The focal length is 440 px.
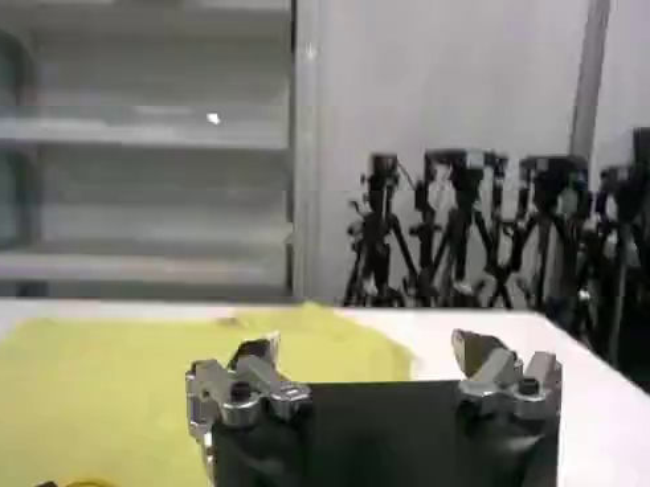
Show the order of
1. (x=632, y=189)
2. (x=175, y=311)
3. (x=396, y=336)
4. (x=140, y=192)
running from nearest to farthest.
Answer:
(x=396, y=336)
(x=175, y=311)
(x=632, y=189)
(x=140, y=192)

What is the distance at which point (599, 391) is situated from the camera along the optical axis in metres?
0.430

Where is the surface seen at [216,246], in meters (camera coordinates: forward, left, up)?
(1.295, 0.310, -0.010)

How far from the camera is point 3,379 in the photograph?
458mm

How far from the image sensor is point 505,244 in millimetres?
1427

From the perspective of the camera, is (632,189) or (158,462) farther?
(632,189)

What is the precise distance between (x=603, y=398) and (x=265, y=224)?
125.3 cm

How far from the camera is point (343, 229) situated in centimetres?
172.3

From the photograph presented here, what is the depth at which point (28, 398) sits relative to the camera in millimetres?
422

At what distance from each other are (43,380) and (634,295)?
1.479 metres

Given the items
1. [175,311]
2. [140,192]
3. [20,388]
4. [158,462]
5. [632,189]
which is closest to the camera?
[158,462]

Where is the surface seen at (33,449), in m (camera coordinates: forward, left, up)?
(0.353, 0.225, -0.159)

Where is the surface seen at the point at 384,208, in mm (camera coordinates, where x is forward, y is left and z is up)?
(1188, -164, 95)

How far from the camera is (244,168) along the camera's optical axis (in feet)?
5.033

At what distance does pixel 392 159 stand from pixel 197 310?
711mm

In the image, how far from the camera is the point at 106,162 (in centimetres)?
154.2

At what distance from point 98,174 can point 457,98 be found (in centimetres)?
132.2

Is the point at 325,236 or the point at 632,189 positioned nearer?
the point at 632,189

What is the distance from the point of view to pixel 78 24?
58.34 inches

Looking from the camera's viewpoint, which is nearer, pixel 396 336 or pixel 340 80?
pixel 396 336

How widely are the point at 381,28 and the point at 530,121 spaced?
681mm

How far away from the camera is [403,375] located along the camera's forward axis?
1.523ft

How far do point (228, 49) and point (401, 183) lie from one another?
770mm
